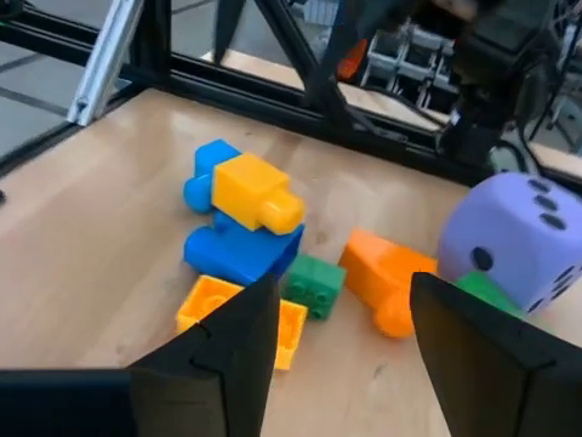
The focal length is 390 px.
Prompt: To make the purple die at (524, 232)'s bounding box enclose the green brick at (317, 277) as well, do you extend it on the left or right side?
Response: left

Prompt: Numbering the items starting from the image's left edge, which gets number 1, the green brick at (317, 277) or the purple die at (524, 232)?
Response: the green brick

